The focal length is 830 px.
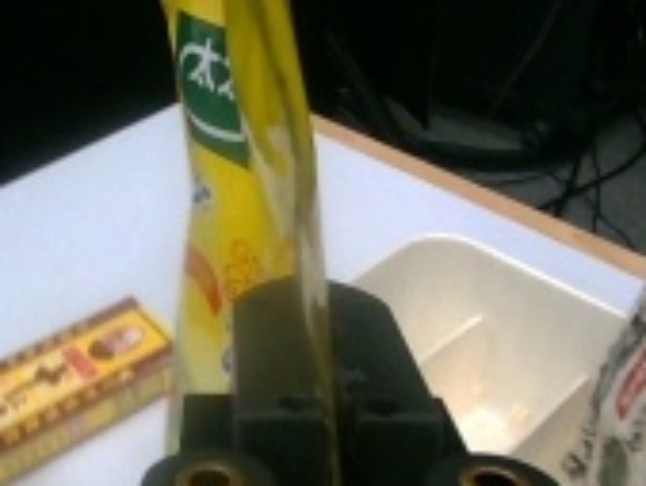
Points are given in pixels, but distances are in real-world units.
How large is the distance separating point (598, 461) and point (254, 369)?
26.8 centimetres

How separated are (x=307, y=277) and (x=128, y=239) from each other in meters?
0.471

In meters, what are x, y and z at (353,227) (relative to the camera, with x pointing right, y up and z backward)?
(0.018, 0.009, -0.560)

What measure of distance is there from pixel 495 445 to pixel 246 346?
337mm

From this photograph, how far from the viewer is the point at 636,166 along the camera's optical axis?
71.27 inches

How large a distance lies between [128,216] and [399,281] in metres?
0.250

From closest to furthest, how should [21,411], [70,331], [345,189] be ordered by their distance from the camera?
1. [21,411]
2. [70,331]
3. [345,189]

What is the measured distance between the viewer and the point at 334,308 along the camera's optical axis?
104mm

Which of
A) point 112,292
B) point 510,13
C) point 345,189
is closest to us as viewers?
point 112,292

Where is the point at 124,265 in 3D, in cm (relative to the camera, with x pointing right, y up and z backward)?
(-12.9, -1.5, -52.4)

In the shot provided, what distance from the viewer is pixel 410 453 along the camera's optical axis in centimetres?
7.9

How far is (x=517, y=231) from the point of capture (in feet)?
1.817

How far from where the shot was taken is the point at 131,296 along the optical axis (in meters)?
0.465

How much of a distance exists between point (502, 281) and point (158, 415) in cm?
18.4

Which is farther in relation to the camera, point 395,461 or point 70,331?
point 70,331

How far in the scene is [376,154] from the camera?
66.4 centimetres

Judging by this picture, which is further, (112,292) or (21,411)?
(112,292)

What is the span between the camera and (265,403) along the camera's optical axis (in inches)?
3.09

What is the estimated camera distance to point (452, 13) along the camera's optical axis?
5.490ft

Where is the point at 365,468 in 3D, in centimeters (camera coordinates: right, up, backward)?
(0.4, -2.2, -7.9)

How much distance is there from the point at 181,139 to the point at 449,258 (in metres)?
0.324

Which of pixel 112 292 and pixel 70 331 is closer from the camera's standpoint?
pixel 70 331

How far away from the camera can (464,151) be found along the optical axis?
1802 mm
